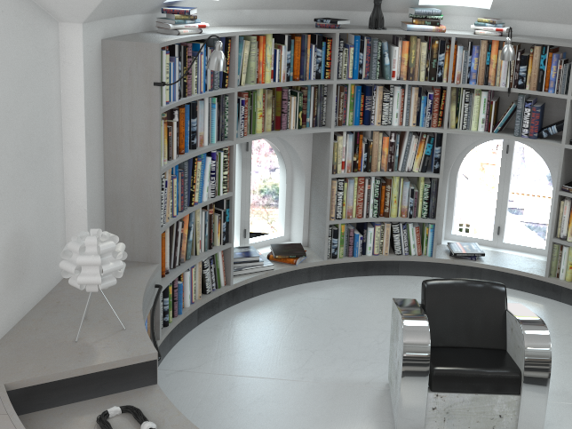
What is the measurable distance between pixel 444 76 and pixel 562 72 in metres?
0.91

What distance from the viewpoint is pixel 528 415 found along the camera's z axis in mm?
4366

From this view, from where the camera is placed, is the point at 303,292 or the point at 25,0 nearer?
the point at 25,0

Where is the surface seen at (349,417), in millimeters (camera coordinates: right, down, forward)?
(375, 1176, 4688)

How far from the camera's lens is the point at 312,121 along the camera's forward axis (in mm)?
6117

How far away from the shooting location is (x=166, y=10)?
5.00 m

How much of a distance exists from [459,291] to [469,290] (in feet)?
0.20

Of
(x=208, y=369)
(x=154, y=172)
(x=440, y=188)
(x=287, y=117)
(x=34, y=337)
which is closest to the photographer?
(x=34, y=337)

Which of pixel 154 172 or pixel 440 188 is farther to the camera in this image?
pixel 440 188

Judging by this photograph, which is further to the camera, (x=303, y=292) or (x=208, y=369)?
(x=303, y=292)

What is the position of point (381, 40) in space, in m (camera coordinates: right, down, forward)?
(0.76, -1.39, 6.18)

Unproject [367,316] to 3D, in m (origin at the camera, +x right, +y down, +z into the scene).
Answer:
(0.61, 0.76, 5.93)

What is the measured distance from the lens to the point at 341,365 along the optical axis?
524cm

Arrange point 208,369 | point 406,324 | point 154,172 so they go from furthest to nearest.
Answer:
point 208,369
point 154,172
point 406,324

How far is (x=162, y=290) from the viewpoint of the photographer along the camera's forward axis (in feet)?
16.7

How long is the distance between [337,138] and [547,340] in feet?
8.27

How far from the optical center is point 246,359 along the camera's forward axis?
5.30 meters

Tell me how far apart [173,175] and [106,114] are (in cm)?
62

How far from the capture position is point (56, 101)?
4.39 meters

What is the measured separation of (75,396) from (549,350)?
2453 mm

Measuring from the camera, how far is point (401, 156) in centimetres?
640

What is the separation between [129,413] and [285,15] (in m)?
3.41

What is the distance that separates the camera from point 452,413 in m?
4.39
